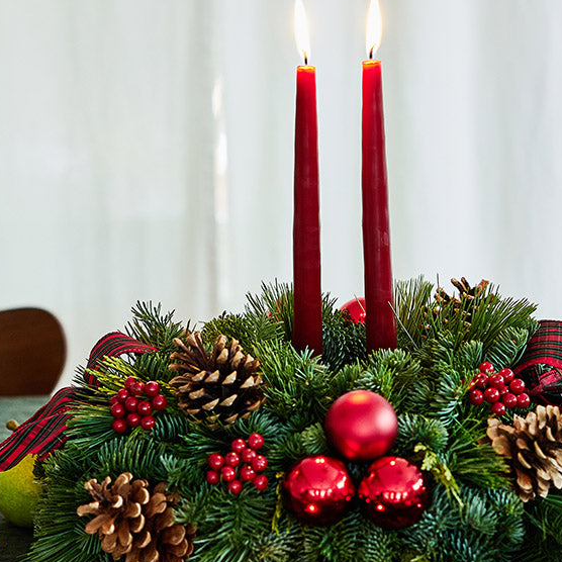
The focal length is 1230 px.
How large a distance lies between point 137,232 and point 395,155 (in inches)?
27.3

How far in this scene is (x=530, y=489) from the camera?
0.90 m

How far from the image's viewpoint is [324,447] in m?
0.91

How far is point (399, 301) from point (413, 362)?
154mm

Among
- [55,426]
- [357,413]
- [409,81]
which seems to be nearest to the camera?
[357,413]

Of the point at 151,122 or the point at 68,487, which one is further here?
the point at 151,122

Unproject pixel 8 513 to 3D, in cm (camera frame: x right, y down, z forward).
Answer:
(-26, 23, 120)

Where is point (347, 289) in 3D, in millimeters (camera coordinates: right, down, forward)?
(171, 22, 3171)

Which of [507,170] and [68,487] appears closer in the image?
[68,487]

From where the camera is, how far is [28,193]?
3.18m

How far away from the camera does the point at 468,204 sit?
3.16 meters

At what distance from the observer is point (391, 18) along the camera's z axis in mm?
3102

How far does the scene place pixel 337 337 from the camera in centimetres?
107

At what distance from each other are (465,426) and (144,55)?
7.84 feet

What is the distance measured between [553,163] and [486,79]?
0.28 meters

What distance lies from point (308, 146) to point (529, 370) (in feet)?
0.84

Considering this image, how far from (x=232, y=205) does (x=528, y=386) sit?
2.25 metres

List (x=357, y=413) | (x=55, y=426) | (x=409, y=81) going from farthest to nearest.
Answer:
(x=409, y=81), (x=55, y=426), (x=357, y=413)

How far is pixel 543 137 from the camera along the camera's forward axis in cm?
311

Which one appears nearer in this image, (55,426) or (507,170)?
(55,426)

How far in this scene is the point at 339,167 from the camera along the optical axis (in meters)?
3.14

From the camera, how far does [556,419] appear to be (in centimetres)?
91

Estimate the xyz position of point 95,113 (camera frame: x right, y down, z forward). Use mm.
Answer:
(-470, -425, 3164)
